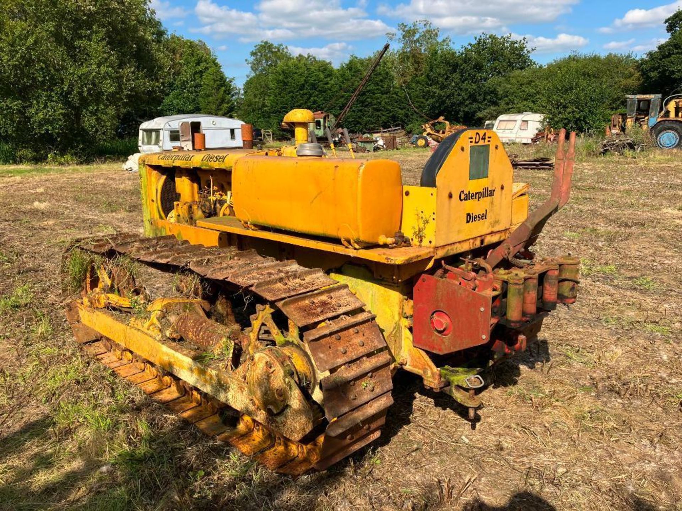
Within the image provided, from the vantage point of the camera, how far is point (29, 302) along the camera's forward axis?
21.9 feet

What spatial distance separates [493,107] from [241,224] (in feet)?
133

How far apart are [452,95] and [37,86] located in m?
28.2

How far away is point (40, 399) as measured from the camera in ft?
15.1

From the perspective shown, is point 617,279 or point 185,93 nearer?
point 617,279

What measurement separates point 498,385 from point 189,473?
2.67 metres

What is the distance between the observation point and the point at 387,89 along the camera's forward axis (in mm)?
41438

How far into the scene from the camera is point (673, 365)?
512 centimetres

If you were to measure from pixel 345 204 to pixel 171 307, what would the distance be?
1921mm

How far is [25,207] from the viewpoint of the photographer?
13570 millimetres

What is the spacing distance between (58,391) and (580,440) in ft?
13.7

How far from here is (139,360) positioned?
5078mm

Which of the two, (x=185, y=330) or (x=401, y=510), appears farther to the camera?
(x=185, y=330)

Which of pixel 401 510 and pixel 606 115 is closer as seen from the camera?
pixel 401 510

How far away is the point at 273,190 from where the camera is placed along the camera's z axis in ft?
13.5

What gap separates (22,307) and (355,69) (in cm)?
3943

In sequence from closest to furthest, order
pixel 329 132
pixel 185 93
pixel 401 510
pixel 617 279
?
1. pixel 401 510
2. pixel 329 132
3. pixel 617 279
4. pixel 185 93

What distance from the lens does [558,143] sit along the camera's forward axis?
3584mm

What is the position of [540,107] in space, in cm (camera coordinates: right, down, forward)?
(1060, -790, 2964)

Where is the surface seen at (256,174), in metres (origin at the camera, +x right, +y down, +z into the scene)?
(-0.64, -0.61, 4.23)

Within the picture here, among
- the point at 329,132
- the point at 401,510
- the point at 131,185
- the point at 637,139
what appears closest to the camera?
the point at 401,510

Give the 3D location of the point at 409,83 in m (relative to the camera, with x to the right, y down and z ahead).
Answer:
(5.58, -14.11, 45.62)

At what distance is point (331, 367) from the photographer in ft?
10.5
